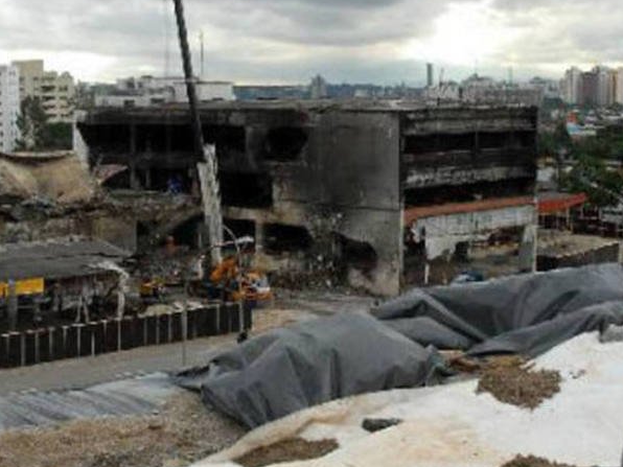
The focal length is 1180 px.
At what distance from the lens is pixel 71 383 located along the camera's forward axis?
913 inches

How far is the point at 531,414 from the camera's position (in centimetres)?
861

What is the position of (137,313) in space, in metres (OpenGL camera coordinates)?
(-4.70, -2.17, -31.64)

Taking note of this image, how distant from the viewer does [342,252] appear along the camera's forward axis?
1724 inches

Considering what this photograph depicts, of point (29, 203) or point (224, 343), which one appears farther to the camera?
point (29, 203)

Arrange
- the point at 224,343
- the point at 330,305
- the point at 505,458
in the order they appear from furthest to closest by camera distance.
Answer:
the point at 330,305
the point at 224,343
the point at 505,458

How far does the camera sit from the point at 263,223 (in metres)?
45.2

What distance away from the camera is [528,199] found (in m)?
47.1

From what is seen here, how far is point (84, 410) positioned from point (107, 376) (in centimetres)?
1369

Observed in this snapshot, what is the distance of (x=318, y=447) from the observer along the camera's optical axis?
8.65 m

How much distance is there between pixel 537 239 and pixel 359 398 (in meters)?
45.1

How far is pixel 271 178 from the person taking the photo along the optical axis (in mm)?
44795

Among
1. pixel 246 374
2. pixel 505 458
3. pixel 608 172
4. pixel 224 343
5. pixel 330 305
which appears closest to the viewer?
pixel 505 458

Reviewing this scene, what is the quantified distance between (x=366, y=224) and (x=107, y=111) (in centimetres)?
1441

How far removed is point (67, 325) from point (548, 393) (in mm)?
20675

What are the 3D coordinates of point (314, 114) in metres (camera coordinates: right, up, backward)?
(0.09, 4.36, -43.22)

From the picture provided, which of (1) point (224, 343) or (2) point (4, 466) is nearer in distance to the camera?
(2) point (4, 466)

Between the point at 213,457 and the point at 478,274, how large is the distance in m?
33.1

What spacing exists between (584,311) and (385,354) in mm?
1963

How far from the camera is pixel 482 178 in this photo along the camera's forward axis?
44.9 meters

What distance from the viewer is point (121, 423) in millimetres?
9931

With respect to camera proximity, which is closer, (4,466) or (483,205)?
(4,466)

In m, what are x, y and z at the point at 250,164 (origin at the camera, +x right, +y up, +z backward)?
(-2.34, 2.63, -44.99)
